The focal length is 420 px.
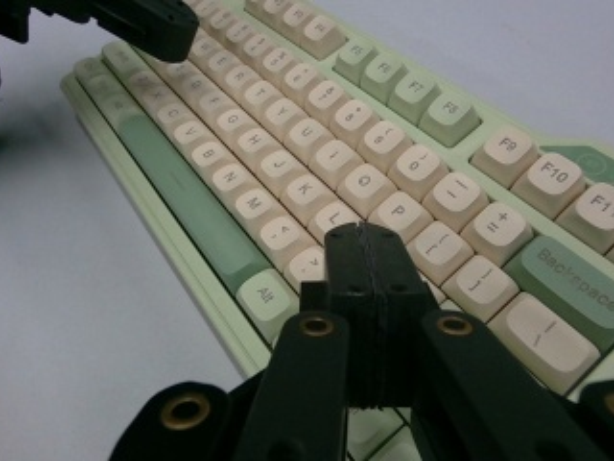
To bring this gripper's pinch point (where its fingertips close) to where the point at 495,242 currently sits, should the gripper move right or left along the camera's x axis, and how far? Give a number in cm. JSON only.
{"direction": "right", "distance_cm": 5.0}

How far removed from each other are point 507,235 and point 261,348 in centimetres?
9.0

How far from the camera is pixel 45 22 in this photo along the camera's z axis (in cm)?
34.8

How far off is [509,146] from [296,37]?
127mm

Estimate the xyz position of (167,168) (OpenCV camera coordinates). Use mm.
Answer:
(-62, -28, 188)

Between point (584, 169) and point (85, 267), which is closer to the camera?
point (584, 169)

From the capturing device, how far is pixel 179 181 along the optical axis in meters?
0.182

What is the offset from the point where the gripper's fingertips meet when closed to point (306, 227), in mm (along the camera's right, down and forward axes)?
(-13, -8, 51)

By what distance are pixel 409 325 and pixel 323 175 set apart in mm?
104

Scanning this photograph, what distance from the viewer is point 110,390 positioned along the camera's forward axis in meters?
0.167

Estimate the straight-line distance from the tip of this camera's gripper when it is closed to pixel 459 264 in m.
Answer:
0.046

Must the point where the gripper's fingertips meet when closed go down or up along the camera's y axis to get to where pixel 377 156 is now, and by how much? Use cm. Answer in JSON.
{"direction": "up", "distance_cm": 3.6}

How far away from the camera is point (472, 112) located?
0.533ft

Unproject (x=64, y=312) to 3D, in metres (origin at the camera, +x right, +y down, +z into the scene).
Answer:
(-0.110, 0.037, 0.192)

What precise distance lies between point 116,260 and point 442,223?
0.495 ft

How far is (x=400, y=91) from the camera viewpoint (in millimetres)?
176

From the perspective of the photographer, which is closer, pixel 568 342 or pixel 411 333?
pixel 411 333

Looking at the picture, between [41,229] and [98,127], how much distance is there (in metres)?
0.061

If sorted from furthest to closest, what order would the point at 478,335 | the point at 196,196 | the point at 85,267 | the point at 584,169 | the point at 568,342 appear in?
1. the point at 85,267
2. the point at 196,196
3. the point at 584,169
4. the point at 568,342
5. the point at 478,335

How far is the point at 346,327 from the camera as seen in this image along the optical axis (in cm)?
7.0

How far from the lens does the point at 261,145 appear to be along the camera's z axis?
0.183 m

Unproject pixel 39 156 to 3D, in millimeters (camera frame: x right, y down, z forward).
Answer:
(-160, -44, 254)

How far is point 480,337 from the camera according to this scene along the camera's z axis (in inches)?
2.55

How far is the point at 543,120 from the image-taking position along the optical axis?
20.0 centimetres

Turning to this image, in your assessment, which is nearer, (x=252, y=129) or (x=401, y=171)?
(x=401, y=171)

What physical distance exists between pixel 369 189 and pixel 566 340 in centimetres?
8.1

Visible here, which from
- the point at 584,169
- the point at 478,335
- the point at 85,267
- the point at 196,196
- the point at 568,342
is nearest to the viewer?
the point at 478,335
